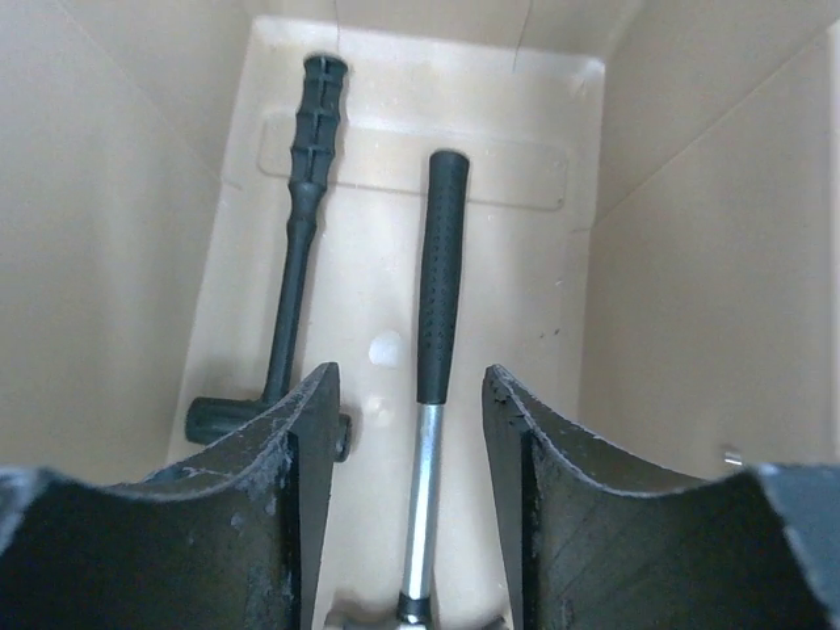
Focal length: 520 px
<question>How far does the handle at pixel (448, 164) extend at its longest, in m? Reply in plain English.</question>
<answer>Physically, the handle at pixel (448, 164) is about 0.125 metres in length.</answer>
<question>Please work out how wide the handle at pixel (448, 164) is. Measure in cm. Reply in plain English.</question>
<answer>A grasp on the handle at pixel (448, 164) requires a jaw opening of about 1.9 centimetres.</answer>
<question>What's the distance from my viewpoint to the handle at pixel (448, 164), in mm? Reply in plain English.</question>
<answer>The camera is separated from the handle at pixel (448, 164) by 257 millimetres.</answer>
